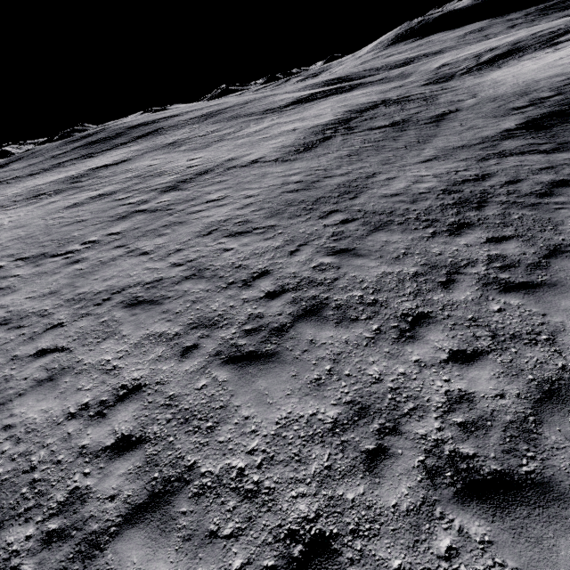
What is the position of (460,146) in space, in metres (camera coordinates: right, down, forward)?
(8.26, -6.54, 13.45)

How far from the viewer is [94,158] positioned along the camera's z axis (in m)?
43.9

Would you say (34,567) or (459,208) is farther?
(459,208)

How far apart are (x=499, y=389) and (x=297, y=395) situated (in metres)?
3.07

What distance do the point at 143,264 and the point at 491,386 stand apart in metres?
10.0

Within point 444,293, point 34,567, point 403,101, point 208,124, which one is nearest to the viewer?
point 34,567

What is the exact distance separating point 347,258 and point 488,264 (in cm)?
321

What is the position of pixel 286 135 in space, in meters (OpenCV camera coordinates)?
(0.11, -12.10, 23.12)

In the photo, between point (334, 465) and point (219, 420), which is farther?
point (219, 420)

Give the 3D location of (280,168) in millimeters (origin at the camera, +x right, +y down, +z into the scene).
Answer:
(-230, -6659, 16328)

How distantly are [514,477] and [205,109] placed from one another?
233 feet

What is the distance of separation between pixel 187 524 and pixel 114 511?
1129 millimetres

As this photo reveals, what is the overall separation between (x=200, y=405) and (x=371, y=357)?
316 cm

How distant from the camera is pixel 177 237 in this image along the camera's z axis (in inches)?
445

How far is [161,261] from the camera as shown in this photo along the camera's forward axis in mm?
9812

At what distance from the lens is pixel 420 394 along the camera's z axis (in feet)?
14.6

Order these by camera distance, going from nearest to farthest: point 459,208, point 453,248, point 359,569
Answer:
point 359,569
point 453,248
point 459,208

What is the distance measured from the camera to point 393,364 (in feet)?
16.3

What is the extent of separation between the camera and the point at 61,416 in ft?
17.6

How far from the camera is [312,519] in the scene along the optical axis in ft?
11.4

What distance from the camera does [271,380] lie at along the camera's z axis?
16.9 ft

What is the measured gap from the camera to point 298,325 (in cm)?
611
